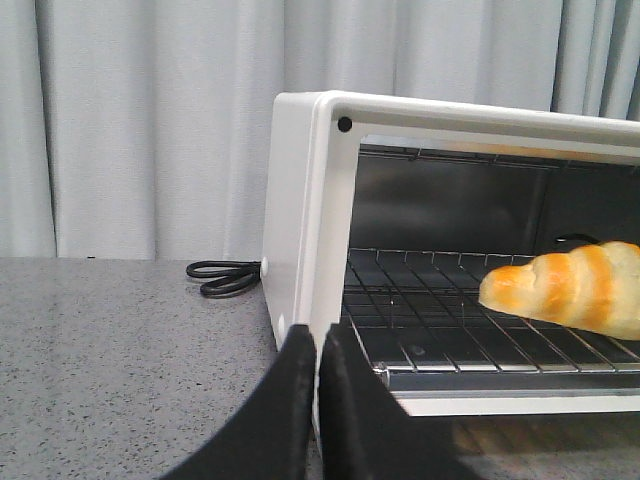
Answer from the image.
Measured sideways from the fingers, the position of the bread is 15.8 cm to the right.
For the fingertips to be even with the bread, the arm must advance 16.0 cm.
